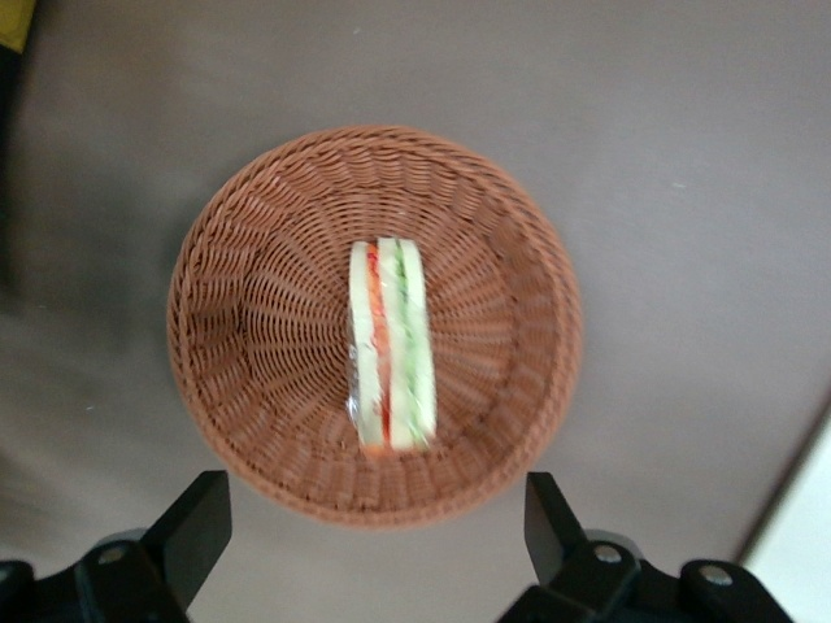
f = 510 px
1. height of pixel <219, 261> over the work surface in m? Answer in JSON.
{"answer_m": 0.032}
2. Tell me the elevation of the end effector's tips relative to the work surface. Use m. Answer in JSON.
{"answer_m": 0.248}
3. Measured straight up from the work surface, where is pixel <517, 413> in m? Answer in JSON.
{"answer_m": 0.035}
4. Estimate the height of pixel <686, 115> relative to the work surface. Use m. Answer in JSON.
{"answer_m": 0.000}
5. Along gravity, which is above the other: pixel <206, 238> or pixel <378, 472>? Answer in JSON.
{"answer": "pixel <206, 238>"}
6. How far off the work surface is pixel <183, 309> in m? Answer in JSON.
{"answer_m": 0.053}
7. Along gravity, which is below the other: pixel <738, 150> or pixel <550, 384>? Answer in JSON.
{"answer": "pixel <738, 150>"}
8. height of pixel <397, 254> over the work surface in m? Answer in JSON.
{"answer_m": 0.041}
